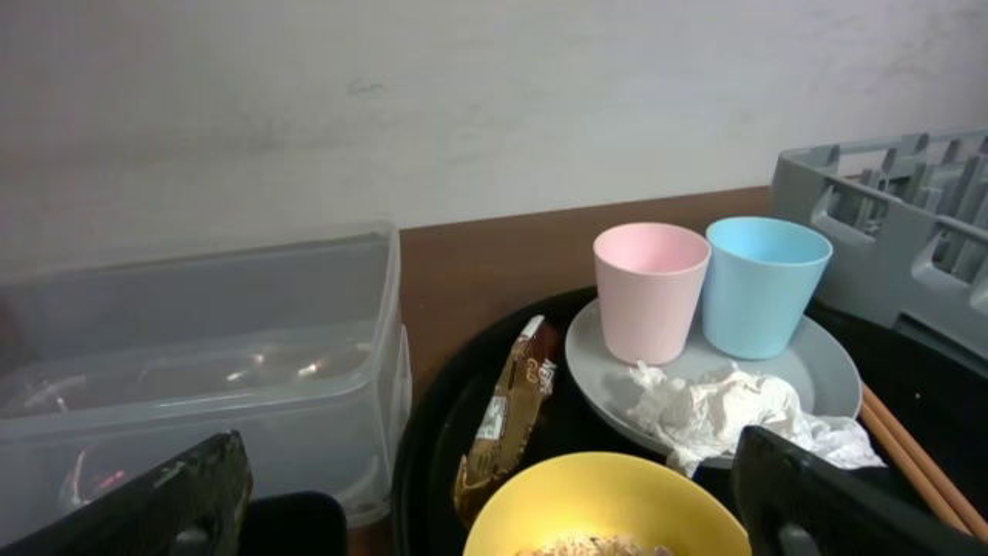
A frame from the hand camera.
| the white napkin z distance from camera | 26 cm |
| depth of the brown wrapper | 33 cm |
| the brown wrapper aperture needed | 3 cm |
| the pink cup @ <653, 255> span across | 6 cm |
